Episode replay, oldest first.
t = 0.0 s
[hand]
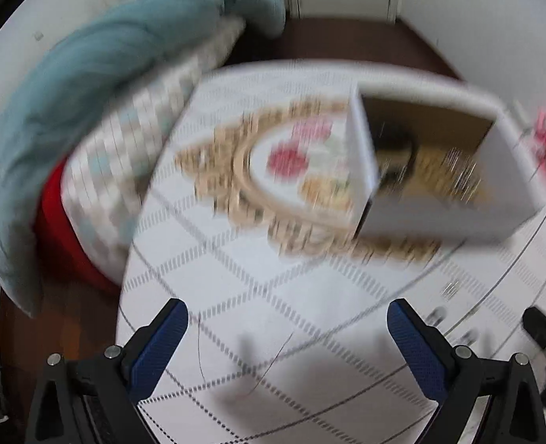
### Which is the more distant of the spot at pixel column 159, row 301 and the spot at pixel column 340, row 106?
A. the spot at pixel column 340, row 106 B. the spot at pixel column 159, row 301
A

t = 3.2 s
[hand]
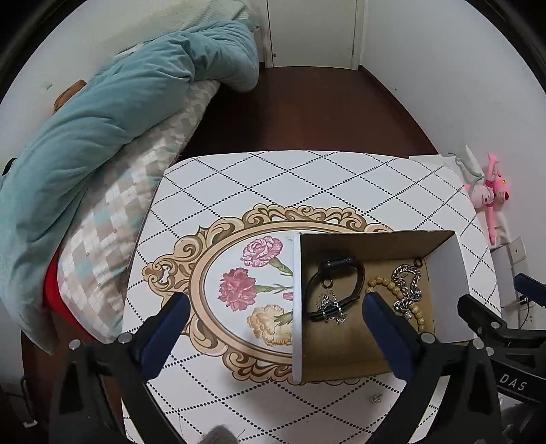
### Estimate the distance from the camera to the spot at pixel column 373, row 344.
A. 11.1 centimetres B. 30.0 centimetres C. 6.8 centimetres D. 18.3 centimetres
D

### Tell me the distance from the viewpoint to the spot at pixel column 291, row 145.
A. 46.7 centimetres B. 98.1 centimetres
B

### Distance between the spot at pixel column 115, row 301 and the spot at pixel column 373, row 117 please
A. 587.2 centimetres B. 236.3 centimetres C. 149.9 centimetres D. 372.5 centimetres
C

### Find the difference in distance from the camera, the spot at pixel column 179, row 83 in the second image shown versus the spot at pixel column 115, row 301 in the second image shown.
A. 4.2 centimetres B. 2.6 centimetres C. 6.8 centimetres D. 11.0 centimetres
D

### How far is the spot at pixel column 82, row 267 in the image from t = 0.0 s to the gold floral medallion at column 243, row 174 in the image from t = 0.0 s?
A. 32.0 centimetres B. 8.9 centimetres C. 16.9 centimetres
A

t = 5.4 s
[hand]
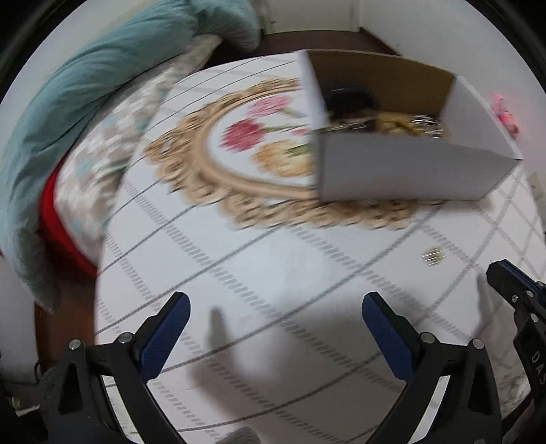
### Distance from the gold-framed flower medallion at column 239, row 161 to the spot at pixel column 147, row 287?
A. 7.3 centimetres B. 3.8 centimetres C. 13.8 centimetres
C

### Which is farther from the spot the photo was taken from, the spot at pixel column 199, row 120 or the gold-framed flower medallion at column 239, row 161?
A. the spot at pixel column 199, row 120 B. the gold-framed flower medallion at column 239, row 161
A

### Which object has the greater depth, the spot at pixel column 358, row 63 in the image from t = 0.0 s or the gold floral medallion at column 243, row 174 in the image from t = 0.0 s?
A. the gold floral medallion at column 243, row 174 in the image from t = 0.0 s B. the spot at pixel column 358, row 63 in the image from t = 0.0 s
B

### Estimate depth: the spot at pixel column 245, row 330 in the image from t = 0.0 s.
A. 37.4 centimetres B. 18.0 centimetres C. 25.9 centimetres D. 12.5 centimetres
B

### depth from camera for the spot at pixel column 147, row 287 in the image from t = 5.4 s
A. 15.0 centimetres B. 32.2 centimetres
A

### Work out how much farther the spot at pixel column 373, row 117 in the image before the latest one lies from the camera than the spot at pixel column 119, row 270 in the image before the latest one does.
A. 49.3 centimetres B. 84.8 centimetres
B

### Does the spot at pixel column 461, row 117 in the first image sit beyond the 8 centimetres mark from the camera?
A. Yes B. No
A

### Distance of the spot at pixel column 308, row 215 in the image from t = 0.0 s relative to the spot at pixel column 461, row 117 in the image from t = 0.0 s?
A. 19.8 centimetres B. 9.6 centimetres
A

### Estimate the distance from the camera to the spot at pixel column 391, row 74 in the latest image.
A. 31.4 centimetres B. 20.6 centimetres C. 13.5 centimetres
C

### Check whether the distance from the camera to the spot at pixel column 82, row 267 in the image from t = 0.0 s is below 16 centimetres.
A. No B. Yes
A

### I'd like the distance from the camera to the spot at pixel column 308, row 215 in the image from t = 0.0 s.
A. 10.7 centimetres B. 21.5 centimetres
B

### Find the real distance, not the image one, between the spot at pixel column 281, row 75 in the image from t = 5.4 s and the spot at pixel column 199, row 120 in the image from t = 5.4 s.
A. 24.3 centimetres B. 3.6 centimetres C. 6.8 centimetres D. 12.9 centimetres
D

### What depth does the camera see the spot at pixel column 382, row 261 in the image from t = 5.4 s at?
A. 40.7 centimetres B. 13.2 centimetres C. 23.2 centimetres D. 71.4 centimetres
B

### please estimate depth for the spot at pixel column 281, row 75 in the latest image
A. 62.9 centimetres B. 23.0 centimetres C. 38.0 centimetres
B

